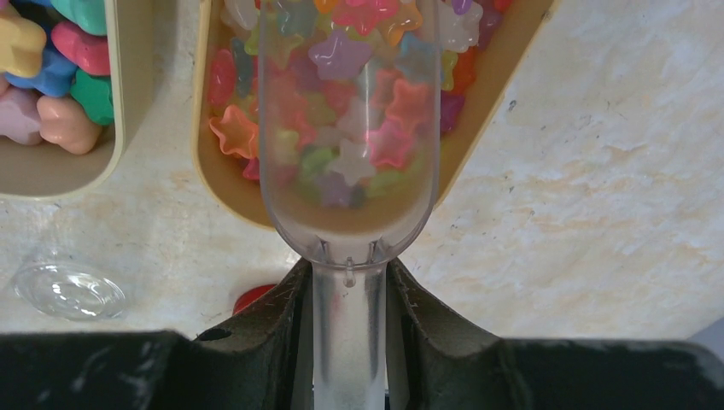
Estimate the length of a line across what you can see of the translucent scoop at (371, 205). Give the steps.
Physical span ≈ 5.5 cm
Endpoints: (266, 205), (432, 205)
Span in the image = 432 − 266 = 166 px
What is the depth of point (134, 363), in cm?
3.1
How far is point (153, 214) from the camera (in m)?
0.198
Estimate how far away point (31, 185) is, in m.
0.134
